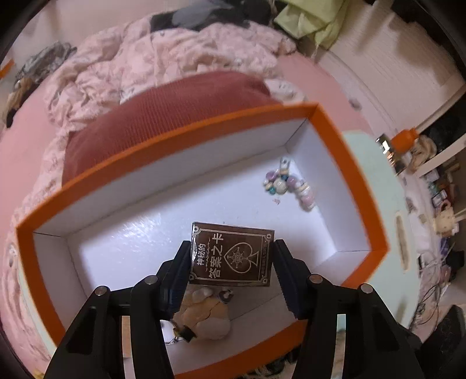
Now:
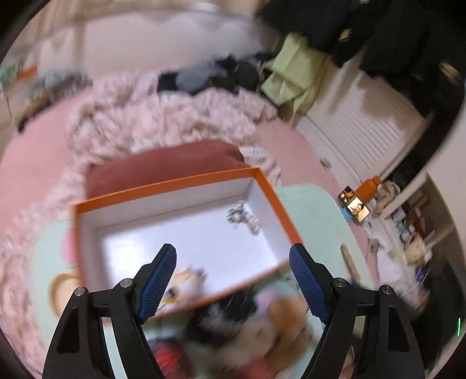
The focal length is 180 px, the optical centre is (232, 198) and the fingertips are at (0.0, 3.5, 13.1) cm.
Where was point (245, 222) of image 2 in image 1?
[292, 192]
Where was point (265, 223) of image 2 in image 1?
[321, 192]
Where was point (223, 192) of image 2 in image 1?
[253, 146]
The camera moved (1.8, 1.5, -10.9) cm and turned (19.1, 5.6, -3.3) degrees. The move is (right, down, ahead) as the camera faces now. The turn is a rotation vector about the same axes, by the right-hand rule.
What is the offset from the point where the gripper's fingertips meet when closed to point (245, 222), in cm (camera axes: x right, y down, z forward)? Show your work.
In image 1: (292, 192)
Lens distortion: small
With the camera's turn undone = (292, 192) rotated by (-19.1, -5.6, 3.3) degrees = (274, 256)
Disparity in y = 256 − 222 = 34 px
Pixels from centre = 256 − 198 = 58 px
Depth = (focal length × move down − pixels from centre × move ahead) ÷ disparity = (180 × 1.5 − 58 × (-10.9)) ÷ 34 = (270 − (-632.2)) ÷ 34 = 902.2 ÷ 34 = 26.5 cm
Right of the camera = (x − centre x) × depth ÷ focal length = (245 − 232) × 26.5 ÷ 180 = 1.9 cm
Down from the camera = (y − centre y) × depth ÷ focal length = (222 − 198) × 26.5 ÷ 180 = 3.5 cm
Offset = (right, down, depth) − fingertips = (1.9, 3.5, 26.5) − (0.0, 3.5, 13.1) = (1.9, 0.0, 13.4) cm
Would closing now pinch that exact spot? no
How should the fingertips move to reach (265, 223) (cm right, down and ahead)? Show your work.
In image 1: (321, 192)
Lens distortion: too large to triangulate
Depth ≈ 25.1 cm
Right of the camera = (x − centre x) × depth ÷ focal length = (265 − 232) × 25.1 ÷ 180 = 4.6 cm
Down from the camera = (y − centre y) × depth ÷ focal length = (223 − 198) × 25.1 ÷ 180 = 3.5 cm
Offset = (right, down, depth) − fingertips = (4.6, 3.5, 25.1) − (0.0, 3.5, 13.1) = (4.6, 0.0, 12.0) cm
Would closing now pinch that exact spot? no
